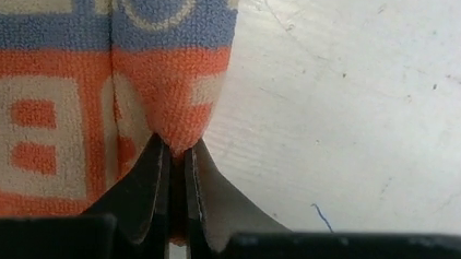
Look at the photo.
<question>Is the patterned towel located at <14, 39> left or right of the gripper, and by how much?</question>
<answer>Estimate: 2.3 inches to the left.</answer>
<question>Along the gripper's pointing direction, how far is the fingertip plane from the patterned towel?</question>
<answer>Roughly 1.1 inches ahead of the tips.</answer>
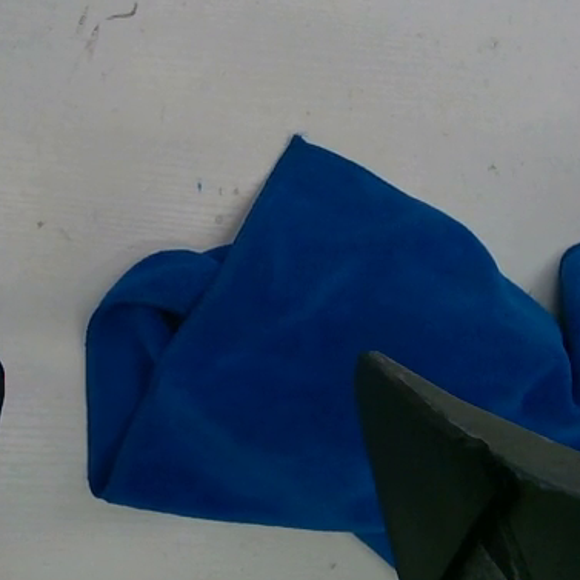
<question>Is the blue towel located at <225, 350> left or right of the gripper, and by how much?</question>
<answer>Estimate: 0.6 inches to the right.</answer>
<question>Along the gripper's pointing direction, how far is the fingertip plane from the blue towel?</question>
<answer>Roughly 2.9 inches ahead of the tips.</answer>
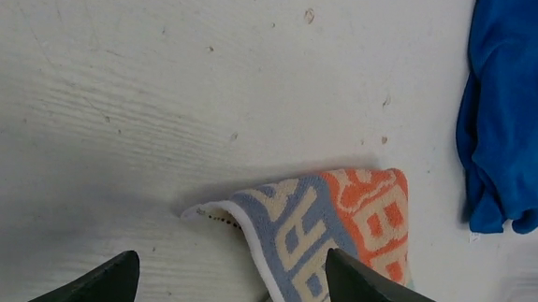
<question>Is the blue towel located at <501, 125> left or right of the gripper, and by how much?</question>
<answer>Estimate: 8.5 inches to the right.</answer>
<question>Along the gripper's pointing direction, how far is the fingertip plane from the blue towel located at <501, 125>?</question>
<answer>Roughly 6.3 inches ahead of the tips.</answer>
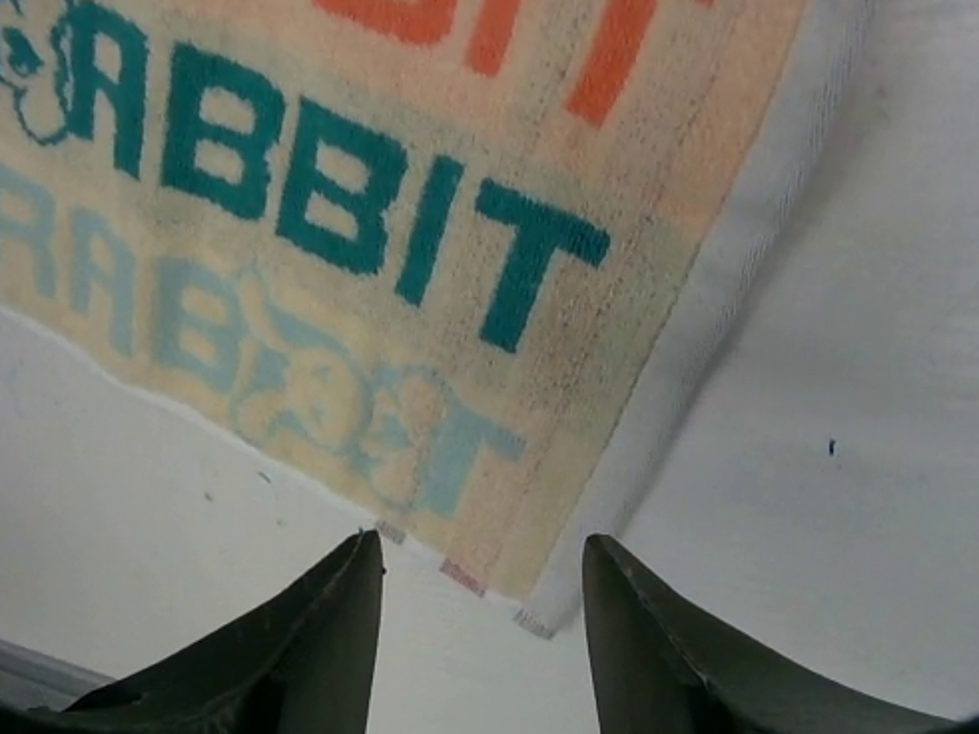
<question>Is the towel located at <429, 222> left or right of the gripper, and by how much?</question>
<answer>Estimate: 0.6 inches to the left.</answer>
<question>Along the gripper's pointing direction, how far is the fingertip plane from the towel?</question>
<answer>Roughly 3.8 inches ahead of the tips.</answer>
